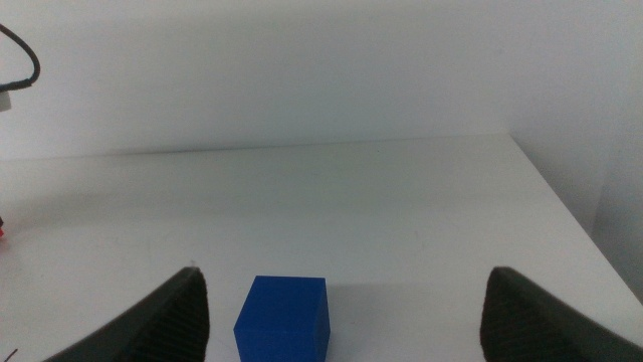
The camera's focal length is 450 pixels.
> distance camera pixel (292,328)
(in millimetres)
Depth: 274 millimetres.
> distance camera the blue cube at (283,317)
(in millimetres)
Depth: 282 millimetres.
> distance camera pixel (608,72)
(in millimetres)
Depth: 572 millimetres.
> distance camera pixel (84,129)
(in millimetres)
Depth: 642 millimetres.
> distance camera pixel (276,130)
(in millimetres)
Depth: 629 millimetres.
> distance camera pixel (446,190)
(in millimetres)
Depth: 496 millimetres.
